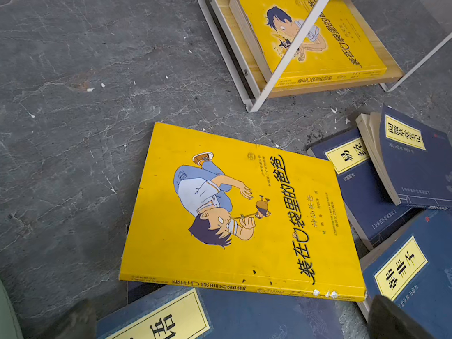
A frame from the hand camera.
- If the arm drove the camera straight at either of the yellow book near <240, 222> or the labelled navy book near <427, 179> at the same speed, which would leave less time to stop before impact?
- The yellow book.
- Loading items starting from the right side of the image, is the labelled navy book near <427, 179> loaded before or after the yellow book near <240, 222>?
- Before.
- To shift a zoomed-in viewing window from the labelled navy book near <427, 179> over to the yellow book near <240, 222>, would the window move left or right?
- Left.
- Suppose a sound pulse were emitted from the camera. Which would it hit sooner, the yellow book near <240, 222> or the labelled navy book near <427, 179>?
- The yellow book.
